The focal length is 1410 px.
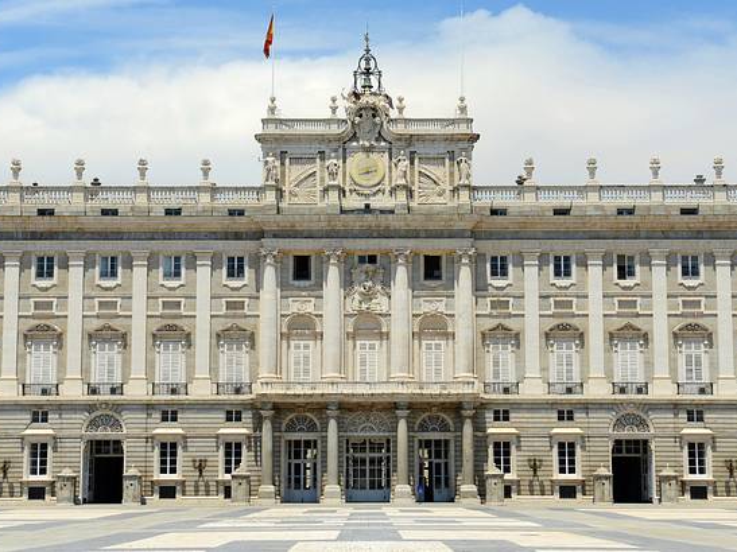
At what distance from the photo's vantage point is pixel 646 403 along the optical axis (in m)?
65.8

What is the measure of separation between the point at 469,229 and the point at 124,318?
16870 millimetres

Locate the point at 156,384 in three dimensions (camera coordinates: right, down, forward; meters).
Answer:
(-9.98, 5.12, 66.35)

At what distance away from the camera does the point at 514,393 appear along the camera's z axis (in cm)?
6633

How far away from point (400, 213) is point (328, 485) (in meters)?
13.2

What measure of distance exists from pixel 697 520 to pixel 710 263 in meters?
26.6

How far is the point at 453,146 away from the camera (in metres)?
67.6

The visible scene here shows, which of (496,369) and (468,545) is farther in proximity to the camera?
(496,369)

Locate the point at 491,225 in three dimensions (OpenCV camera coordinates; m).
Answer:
(5.83, -2.40, 66.95)

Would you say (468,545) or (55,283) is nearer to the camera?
(468,545)

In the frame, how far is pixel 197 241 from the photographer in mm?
66981

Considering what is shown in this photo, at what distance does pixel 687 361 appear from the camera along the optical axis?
66.4 meters

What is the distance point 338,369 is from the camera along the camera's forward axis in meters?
65.7

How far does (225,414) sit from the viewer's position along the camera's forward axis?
216 ft

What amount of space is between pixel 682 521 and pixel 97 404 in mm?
32983

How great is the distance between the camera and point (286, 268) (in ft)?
220

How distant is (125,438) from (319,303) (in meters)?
11.0

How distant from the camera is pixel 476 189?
67.8m

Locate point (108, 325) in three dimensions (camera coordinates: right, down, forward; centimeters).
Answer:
(-1231, 233, 6660)

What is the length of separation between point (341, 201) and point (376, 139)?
3471 mm
